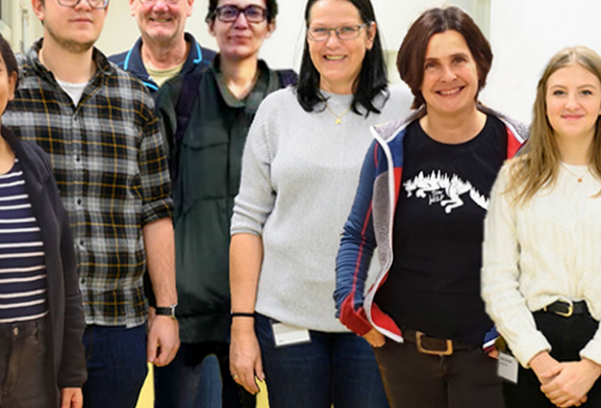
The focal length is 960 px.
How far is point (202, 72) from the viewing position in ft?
6.54

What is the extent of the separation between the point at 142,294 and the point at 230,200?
272mm

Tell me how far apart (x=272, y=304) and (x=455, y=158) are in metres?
0.47

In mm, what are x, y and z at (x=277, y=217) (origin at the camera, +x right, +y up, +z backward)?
(-43, -24, -1770)

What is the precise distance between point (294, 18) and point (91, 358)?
5042mm

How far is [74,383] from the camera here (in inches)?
62.6

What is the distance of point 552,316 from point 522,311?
47 millimetres

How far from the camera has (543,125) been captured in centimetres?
150

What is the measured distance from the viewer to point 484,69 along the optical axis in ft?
5.03

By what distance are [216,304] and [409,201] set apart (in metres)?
0.56

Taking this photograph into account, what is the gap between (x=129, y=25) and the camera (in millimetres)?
5978

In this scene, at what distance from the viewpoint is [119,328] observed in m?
1.75

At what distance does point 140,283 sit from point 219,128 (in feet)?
1.21

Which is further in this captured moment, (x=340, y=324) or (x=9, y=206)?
(x=340, y=324)

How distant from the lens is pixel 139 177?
1762 mm

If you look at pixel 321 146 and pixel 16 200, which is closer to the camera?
pixel 16 200

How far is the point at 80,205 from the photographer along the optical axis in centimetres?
167

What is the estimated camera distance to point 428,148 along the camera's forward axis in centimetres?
156

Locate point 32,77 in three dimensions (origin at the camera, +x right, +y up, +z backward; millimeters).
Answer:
(-467, 221, -1650)

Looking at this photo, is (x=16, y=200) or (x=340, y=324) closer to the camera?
(x=16, y=200)

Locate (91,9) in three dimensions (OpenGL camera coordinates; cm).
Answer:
(-37, 34, -166)
